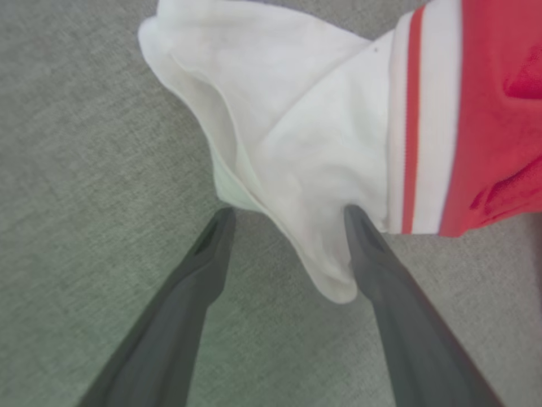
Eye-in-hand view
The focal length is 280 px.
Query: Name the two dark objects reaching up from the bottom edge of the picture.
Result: Gripper fingers
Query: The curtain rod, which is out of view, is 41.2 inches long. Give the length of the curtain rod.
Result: 41.2 inches
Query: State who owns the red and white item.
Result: I can't tell from the photo who owns it.
Query: please estimate depth for the white sleeve near (x=293, y=124)
Result: around 9.2 centimeters
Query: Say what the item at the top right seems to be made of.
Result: Soft fabric
